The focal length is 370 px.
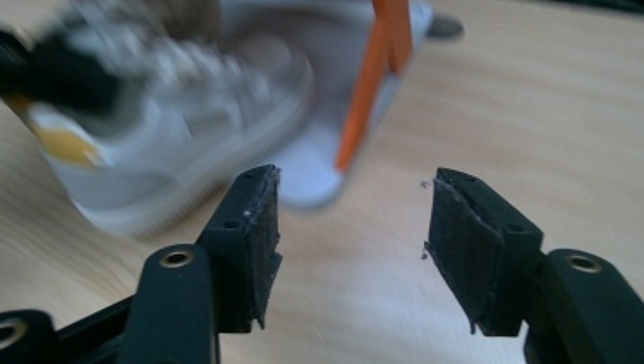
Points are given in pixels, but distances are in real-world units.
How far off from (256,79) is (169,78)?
5.2 centimetres

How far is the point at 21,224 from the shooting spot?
0.22m

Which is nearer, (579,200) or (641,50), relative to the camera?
(579,200)

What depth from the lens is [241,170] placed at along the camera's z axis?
0.23 metres

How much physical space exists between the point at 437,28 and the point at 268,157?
207 millimetres

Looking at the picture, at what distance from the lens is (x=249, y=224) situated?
0.08 meters

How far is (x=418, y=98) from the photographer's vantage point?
0.27 m

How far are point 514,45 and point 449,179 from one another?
27.5cm

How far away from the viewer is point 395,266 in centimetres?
19.4

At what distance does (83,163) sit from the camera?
17.7 cm

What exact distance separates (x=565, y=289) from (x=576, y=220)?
179 millimetres

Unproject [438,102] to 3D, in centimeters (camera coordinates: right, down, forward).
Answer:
(8.5, -5.8, 27.1)

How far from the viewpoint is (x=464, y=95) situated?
27.4 cm

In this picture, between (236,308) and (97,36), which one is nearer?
(236,308)

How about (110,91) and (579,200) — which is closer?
(110,91)

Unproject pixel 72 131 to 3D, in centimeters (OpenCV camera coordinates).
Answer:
(-11.4, -2.3, 17.0)

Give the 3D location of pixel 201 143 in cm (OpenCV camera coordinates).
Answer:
(-6.2, -2.0, 19.5)

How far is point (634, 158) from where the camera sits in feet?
0.77

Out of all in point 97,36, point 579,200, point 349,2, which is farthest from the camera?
point 349,2

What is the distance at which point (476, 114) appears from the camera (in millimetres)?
262

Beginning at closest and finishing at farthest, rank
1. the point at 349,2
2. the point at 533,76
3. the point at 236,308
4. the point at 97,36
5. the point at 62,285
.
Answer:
the point at 236,308 → the point at 97,36 → the point at 62,285 → the point at 533,76 → the point at 349,2

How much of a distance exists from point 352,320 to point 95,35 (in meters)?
0.18

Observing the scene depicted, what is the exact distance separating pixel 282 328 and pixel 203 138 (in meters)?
0.10
